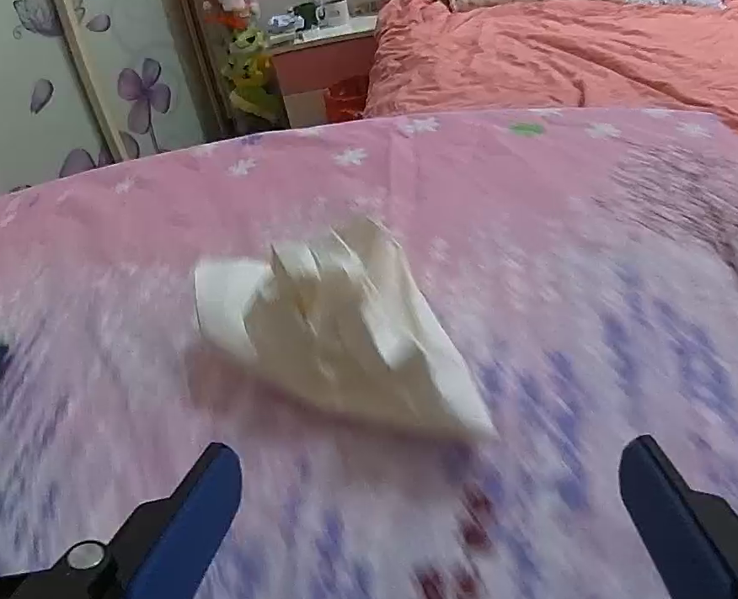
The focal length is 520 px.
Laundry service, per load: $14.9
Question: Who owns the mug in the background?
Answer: The photo can't tell us that.

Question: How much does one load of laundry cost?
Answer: $14.9

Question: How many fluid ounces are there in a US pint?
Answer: 16 fluid ounces

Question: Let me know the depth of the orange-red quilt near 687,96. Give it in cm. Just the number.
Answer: 90.9

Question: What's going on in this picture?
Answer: A gripper with two dark blue fingers is over a pink and purple floral cover with a crumpled cream-coloured piece of material on it, in what looks like a bedroom.

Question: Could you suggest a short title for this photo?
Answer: Gripper Over a Floral Cover

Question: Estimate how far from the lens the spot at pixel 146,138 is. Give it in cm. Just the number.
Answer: 170.6

